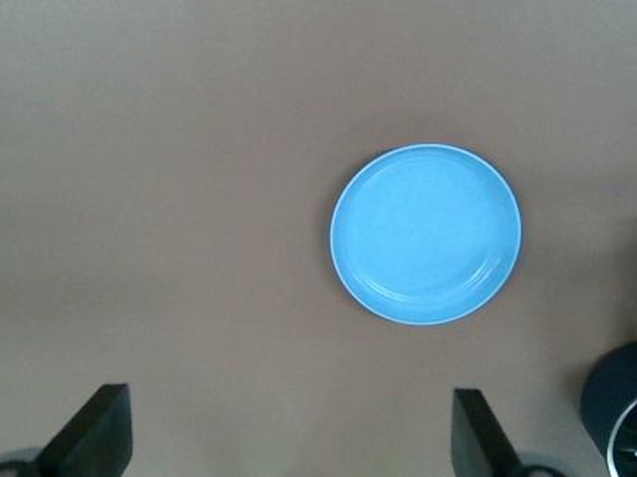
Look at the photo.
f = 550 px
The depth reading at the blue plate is 58.6 centimeters.
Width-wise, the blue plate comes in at 19.9 centimeters.
